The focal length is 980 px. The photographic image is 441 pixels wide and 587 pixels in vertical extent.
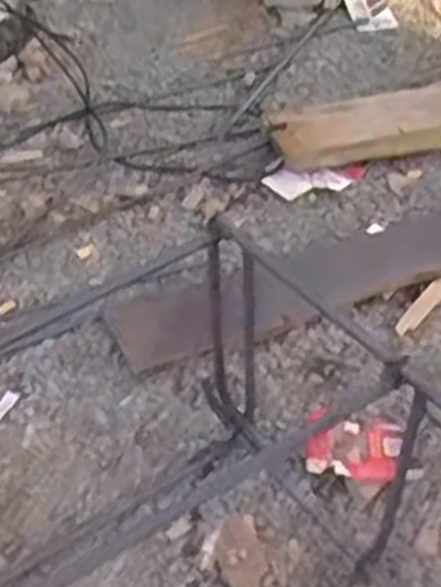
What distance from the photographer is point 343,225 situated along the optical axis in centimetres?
121.7

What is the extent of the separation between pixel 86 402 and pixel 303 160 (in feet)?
1.50

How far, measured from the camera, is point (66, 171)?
126.8 centimetres

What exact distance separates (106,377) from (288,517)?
9.46 inches

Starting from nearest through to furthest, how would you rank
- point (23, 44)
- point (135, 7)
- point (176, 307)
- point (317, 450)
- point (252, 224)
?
point (317, 450) < point (176, 307) < point (252, 224) < point (23, 44) < point (135, 7)

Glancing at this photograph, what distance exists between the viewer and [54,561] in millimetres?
886

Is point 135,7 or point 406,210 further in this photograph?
point 135,7

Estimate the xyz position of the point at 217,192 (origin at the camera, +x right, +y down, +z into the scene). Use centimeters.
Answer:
(-0.4, -12.8, 123.1)

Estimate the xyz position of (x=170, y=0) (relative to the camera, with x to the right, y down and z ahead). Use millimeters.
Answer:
(-80, -472, 1547)

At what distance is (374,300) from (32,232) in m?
0.41

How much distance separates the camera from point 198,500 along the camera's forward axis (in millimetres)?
924

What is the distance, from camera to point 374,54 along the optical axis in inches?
58.00

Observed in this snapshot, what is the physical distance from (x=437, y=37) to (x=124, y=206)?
24.07 inches

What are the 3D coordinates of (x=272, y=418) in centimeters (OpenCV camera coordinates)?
(5.2, 12.5, 100.0)

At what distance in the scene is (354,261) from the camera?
1.19m

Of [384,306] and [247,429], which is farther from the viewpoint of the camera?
[384,306]

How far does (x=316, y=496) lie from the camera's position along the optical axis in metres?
0.93

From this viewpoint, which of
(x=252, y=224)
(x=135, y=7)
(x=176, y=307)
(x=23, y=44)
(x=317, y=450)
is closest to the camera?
(x=317, y=450)

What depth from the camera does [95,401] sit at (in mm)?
1000

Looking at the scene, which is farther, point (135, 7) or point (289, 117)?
point (135, 7)

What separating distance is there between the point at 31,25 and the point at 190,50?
24.8 cm

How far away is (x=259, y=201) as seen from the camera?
123.2cm

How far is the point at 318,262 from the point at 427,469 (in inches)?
12.57
